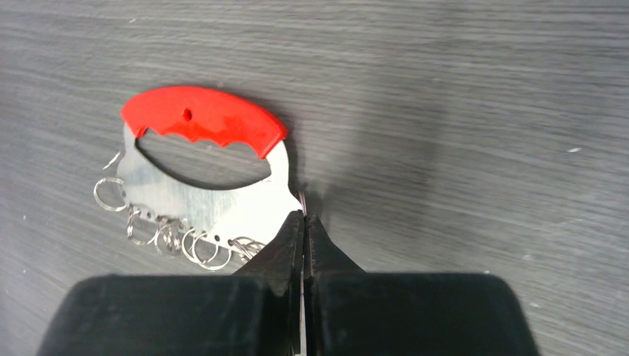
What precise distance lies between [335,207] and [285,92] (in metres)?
0.06

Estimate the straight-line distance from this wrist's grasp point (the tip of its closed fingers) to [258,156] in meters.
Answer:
0.04

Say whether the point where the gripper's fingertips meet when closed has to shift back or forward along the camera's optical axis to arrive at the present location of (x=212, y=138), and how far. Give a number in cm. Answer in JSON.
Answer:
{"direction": "forward", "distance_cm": 1.9}

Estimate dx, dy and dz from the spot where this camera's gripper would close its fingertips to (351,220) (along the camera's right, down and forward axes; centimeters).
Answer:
(2.3, 0.1, 0.6)

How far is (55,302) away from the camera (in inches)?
12.57

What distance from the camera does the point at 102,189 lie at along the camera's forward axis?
234 mm

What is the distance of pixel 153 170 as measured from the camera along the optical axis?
0.20 metres

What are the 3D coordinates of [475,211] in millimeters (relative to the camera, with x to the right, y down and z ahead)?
(67, 12, 130)

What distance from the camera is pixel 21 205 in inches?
11.58

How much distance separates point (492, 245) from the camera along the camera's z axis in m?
0.13

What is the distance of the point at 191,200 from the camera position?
192 mm

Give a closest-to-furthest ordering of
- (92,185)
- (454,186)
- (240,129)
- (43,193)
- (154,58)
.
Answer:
(454,186) < (240,129) < (154,58) < (92,185) < (43,193)

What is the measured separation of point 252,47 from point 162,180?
102mm

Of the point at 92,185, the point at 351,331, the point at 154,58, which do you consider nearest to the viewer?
the point at 351,331

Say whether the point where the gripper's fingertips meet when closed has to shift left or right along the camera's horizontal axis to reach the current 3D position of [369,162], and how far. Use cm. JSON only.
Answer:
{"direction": "right", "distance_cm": 2.9}

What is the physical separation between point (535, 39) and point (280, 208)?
0.408 ft

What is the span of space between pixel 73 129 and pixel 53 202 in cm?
8.1

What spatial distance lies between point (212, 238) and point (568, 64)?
184 mm

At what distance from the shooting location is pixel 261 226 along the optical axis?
17.3 centimetres

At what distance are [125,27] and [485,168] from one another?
20.3 centimetres

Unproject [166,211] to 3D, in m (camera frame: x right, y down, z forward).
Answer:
(-0.092, 0.019, 0.205)

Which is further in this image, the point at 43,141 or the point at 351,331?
the point at 43,141

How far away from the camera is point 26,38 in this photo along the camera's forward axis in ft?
0.74

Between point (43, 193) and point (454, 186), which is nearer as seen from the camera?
point (454, 186)

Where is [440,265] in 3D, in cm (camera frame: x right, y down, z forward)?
(5.8, 3.7, 14.2)

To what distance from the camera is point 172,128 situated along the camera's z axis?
179 mm

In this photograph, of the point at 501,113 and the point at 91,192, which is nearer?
the point at 501,113
